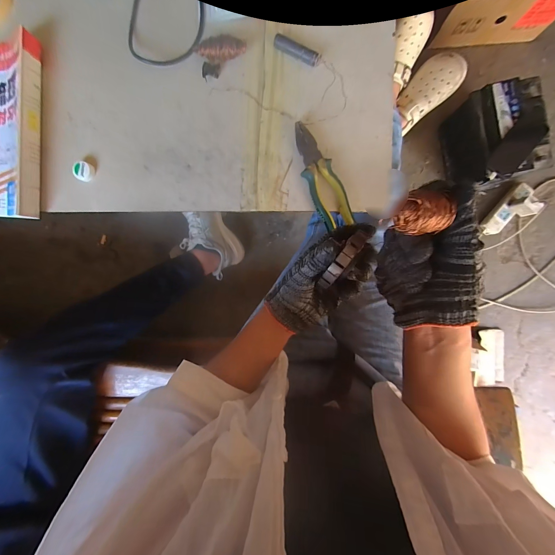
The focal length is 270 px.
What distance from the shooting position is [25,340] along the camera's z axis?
494 millimetres

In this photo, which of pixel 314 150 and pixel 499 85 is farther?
pixel 499 85

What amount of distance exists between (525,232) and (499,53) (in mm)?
553

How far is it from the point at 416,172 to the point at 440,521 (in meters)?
0.89

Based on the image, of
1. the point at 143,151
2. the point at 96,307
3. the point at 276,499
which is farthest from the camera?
the point at 96,307

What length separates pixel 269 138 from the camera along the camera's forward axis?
1.455ft

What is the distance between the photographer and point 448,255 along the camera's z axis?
21.3cm

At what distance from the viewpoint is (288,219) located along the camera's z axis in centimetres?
88.2

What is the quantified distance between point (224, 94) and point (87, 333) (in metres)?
0.54

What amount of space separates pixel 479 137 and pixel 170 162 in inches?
30.04

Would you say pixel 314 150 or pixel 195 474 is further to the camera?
pixel 314 150

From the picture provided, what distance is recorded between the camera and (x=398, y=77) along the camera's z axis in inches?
26.50

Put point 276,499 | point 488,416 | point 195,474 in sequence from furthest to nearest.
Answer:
point 488,416
point 195,474
point 276,499

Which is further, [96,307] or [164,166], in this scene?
[96,307]

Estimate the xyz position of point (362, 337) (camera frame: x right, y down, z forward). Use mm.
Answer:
(154, 108, 481)

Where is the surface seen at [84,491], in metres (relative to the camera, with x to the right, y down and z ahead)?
(-0.157, 0.174, 0.216)

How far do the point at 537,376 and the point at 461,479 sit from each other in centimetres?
96.0

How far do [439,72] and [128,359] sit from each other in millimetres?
1037

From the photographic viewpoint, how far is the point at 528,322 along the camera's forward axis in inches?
33.25

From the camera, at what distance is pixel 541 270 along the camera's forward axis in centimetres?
82.8

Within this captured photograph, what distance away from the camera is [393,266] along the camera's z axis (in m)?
0.24

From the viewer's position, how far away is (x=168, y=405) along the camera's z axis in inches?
12.28

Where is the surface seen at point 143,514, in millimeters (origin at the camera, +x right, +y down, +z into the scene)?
(-93, 165, 185)
